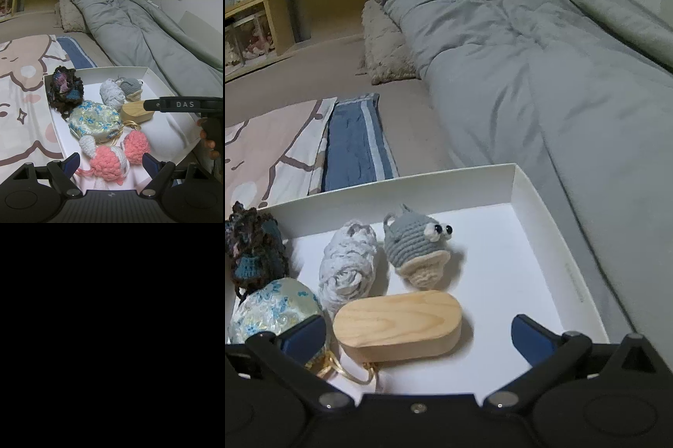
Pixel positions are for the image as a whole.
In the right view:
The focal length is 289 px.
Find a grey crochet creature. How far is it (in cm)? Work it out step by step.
Position in the image: (415, 245)
Endpoints: (385, 235), (447, 263)
Size in the image = √((447 - 385)² + (263 - 235)²) = 68 px
Real size ≈ 5.4 cm
Distance from the camera = focal length · real size / size in the image = 289 · 5.4 / 68 = 23.0 cm
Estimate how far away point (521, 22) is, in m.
0.37
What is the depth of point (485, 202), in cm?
29.4
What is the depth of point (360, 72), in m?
0.66
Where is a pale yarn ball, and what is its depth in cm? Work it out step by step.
Position in the image: (349, 264)
Endpoints: (320, 265), (376, 274)
Size in the image = √((376 - 320)² + (274 - 265)²) = 57 px
Real size ≈ 4.6 cm
Distance from the camera = focal length · real size / size in the image = 289 · 4.6 / 57 = 23.3 cm
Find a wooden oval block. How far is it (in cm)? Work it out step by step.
Position in the image: (399, 326)
Endpoints: (334, 334), (461, 319)
Size in the image = √((461 - 334)² + (334 - 319)²) = 128 px
Real size ≈ 8.8 cm
Distance from the camera = focal length · real size / size in the image = 289 · 8.8 / 128 = 19.9 cm
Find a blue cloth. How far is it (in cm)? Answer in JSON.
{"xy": [353, 143], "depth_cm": 39.9}
